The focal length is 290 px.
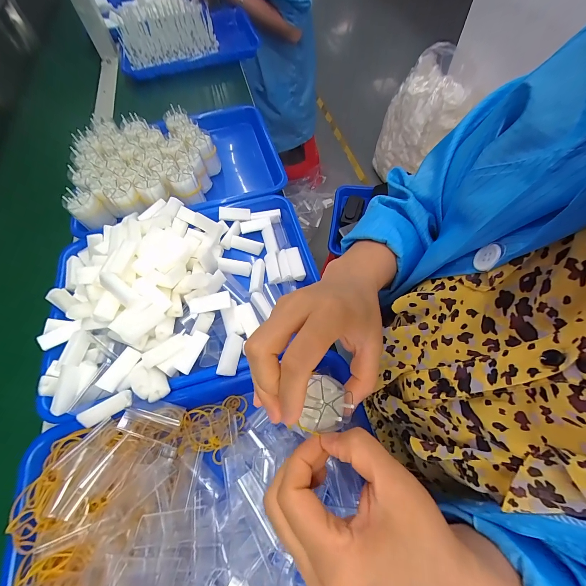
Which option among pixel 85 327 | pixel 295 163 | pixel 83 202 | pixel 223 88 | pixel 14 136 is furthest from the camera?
pixel 295 163

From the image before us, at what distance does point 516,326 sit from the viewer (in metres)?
0.19

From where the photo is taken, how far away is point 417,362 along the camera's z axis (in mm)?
242

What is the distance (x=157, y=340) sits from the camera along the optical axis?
0.32 m

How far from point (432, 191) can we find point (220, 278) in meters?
0.26

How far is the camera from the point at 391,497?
155 millimetres

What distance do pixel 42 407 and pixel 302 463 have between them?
295mm

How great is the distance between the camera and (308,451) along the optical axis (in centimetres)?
17.7

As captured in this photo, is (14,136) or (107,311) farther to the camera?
(14,136)

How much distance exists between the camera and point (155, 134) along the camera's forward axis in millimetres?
476

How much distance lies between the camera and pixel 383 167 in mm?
1444

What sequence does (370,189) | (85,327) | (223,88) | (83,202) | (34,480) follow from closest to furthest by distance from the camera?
1. (34,480)
2. (85,327)
3. (83,202)
4. (223,88)
5. (370,189)

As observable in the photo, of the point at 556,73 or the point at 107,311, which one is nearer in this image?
the point at 556,73

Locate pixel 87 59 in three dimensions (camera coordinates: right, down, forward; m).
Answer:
(-0.560, -0.637, 0.787)

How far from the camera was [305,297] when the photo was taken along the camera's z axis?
0.19 metres

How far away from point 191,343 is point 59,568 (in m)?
0.20

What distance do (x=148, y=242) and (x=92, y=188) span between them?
145 millimetres

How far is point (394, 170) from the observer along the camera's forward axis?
331 millimetres

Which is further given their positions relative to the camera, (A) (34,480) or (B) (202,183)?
(B) (202,183)

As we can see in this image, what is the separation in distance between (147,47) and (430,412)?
952 millimetres

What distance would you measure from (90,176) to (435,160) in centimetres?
46.6

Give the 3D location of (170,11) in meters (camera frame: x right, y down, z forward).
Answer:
(-0.328, -0.757, 0.771)

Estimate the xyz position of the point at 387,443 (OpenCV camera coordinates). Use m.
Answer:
(0.126, 0.201, 0.383)
